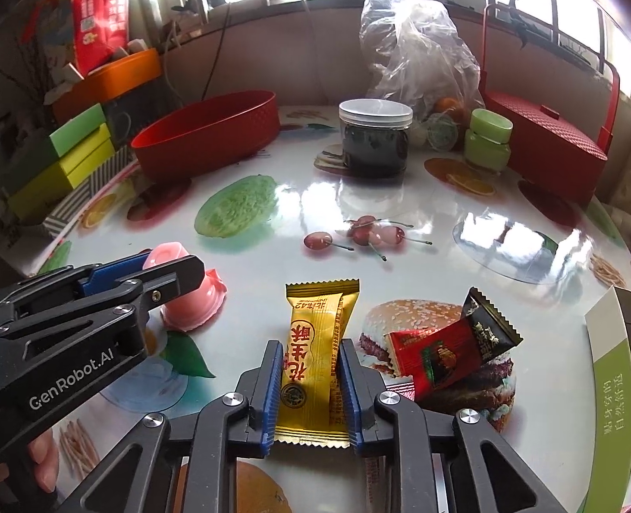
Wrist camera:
pixel (319, 317) z distance from camera:
11.7 cm
direct distance pixel (272, 162)–pixel (441, 277):
21.0 cm
pixel (441, 277) distance to camera:
15.3 cm
pixel (174, 138) distance from viewpoint:
23.7 cm
